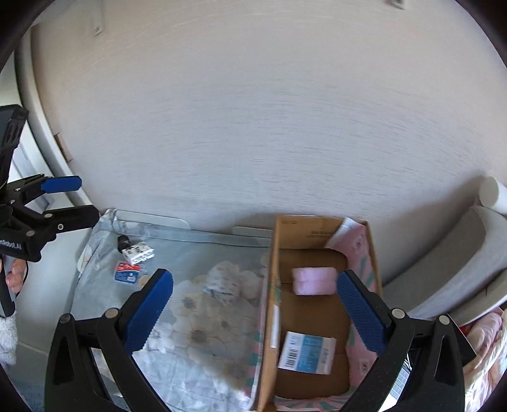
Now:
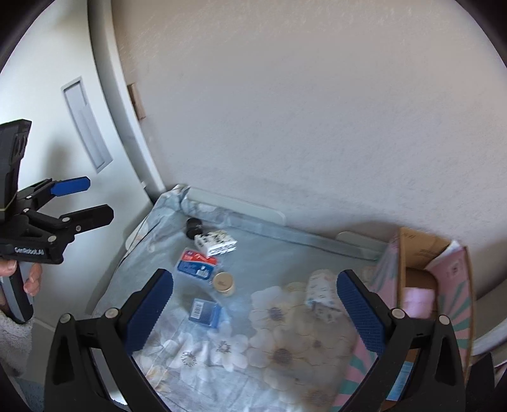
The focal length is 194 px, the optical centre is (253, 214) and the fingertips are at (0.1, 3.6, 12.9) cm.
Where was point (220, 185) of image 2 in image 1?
[137, 205]
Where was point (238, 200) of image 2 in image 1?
[151, 215]
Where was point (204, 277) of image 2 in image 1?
[133, 281]
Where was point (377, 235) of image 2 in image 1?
[265, 225]
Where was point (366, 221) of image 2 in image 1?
[250, 215]
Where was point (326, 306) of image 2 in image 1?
[219, 292]
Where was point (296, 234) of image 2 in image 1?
[199, 235]
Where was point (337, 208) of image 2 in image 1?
[221, 209]
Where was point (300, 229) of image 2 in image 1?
[202, 230]
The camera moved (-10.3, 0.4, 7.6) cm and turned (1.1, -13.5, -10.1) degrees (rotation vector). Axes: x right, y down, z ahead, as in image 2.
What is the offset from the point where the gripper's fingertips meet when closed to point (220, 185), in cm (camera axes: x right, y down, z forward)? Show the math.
In image 1: (137, 205)
Lens distortion: too large to triangulate
Depth by eye ≈ 36.6 cm
Right of the camera = (x − centre x) × depth ÷ focal length = (220 − 253) × 36.6 ÷ 194 = -6.2 cm
Down from the camera = (y − centre y) × depth ÷ focal length = (185 − 214) × 36.6 ÷ 194 = -5.5 cm
From the fingertips = (right, down, depth) − fingertips = (-6.2, -5.5, 36.6) − (0.1, 3.6, 12.9) = (-6.3, -9.1, 23.7) cm
Would closing now pinch that exact spot? no
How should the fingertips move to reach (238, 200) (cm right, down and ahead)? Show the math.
In image 1: (151, 215)
Lens distortion: too large to triangulate
Depth by eye ≈ 37.3 cm
Right of the camera = (x − centre x) × depth ÷ focal length = (238 − 253) × 37.3 ÷ 194 = -2.9 cm
Down from the camera = (y − centre y) × depth ÷ focal length = (200 − 214) × 37.3 ÷ 194 = -2.7 cm
From the fingertips = (right, down, depth) − fingertips = (-2.9, -2.7, 37.3) − (0.1, 3.6, 12.9) = (-3.0, -6.3, 24.4) cm
Would closing now pinch that exact spot? no
